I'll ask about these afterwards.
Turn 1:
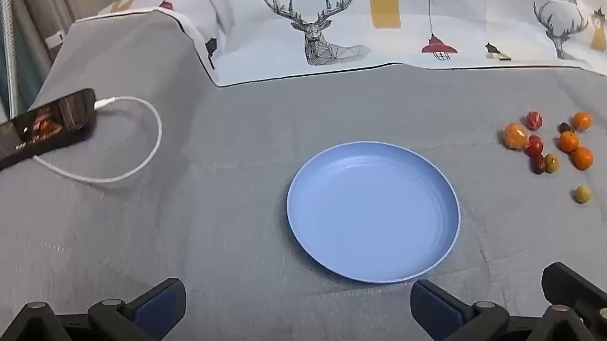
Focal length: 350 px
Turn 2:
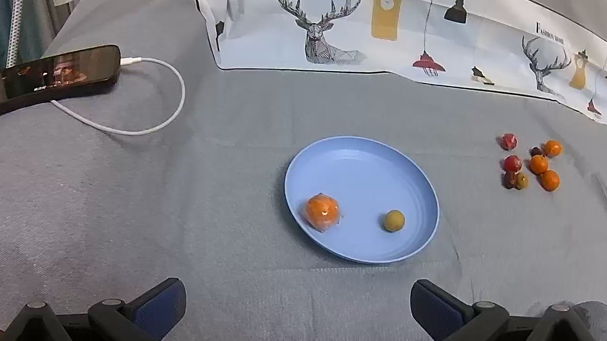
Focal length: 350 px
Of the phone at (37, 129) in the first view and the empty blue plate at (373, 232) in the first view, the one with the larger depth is the empty blue plate.
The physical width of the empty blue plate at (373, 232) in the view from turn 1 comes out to 0.201 m.
